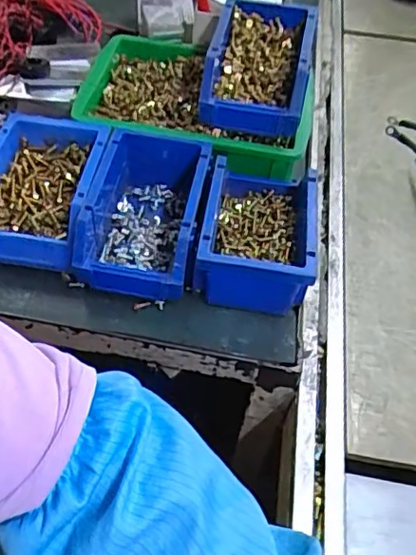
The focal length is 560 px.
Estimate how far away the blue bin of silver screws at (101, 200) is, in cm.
55.2
